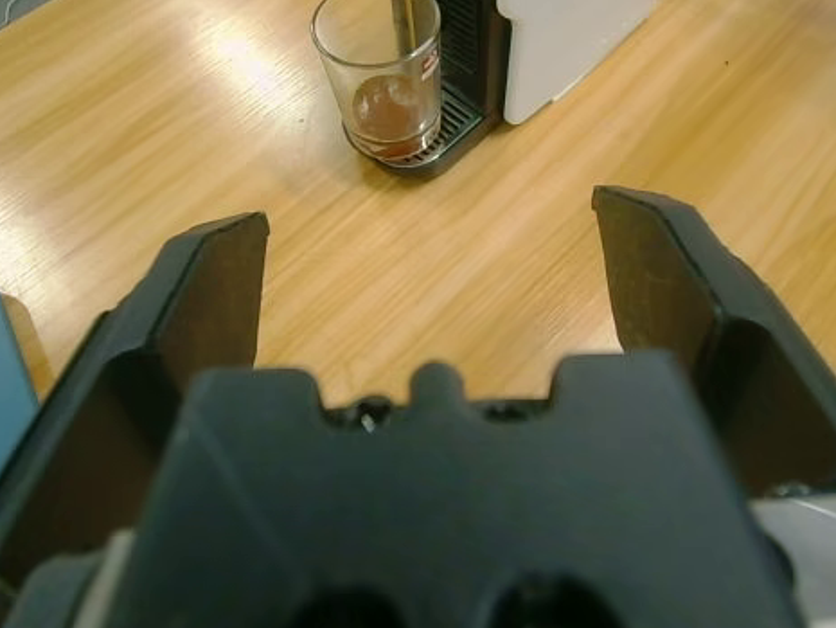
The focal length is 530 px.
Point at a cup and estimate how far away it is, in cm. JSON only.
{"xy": [376, 38], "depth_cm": 34.0}
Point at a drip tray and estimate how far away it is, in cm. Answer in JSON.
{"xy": [461, 116], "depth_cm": 37.0}
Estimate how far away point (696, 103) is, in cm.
39.6
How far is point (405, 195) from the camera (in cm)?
37.1
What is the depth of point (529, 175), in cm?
37.3
